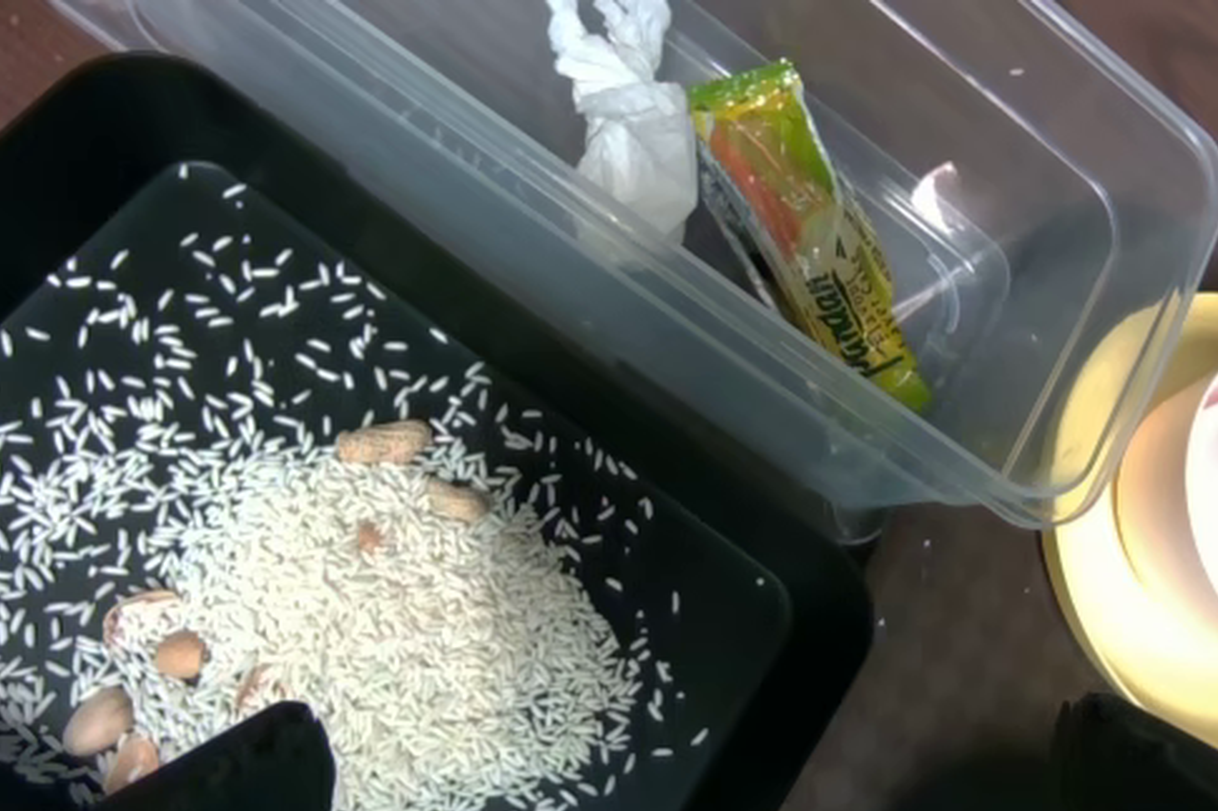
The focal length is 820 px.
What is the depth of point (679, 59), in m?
0.298
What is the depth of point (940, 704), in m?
0.289
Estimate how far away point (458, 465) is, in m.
0.255
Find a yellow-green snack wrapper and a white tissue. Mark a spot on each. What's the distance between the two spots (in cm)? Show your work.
Yellow-green snack wrapper: pixel (777, 197), depth ≈ 27.8 cm
White tissue: pixel (639, 161), depth ≈ 25.4 cm
Offset in the image plane ≈ 4.6 cm
Depth offset = 27.8 − 25.4 = 2.4 cm
Straight-line distance = √(offset in the image plane² + depth offset²) = √(4.6² + 2.4²) = 5.2 cm
